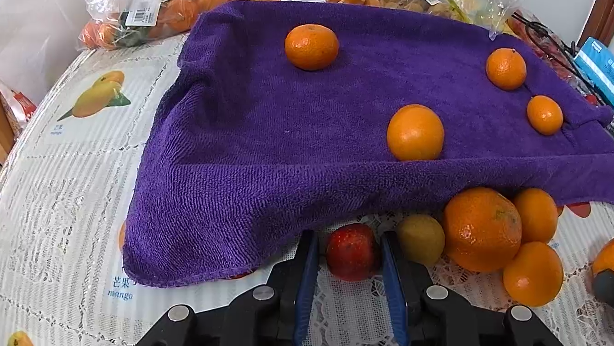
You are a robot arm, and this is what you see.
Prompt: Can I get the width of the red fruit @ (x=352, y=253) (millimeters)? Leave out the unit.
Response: 22

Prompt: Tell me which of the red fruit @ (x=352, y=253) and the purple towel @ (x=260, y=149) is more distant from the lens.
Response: purple towel

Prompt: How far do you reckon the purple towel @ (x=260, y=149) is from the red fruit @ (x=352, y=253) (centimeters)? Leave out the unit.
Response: 7.7

